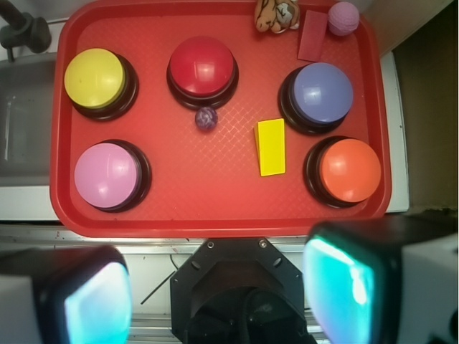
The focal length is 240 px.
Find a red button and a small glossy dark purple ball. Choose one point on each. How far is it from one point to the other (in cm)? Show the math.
Red button: pixel (202, 66), depth ≈ 25.2 cm
Small glossy dark purple ball: pixel (205, 118), depth ≈ 26.2 cm
Offset across the image ≈ 5.5 cm
Depth offset = 26.2 - 25.2 = 1.0 cm
Distance = √(offset across the image² + depth offset²) = √(5.5² + 1.0²) = 5.6 cm
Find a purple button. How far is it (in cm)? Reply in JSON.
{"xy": [322, 92], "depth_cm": 25.3}
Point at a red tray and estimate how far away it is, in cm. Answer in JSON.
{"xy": [216, 226], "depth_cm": 26.9}
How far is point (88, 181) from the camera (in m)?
0.250
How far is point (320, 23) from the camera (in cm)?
28.4
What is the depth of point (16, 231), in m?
0.285
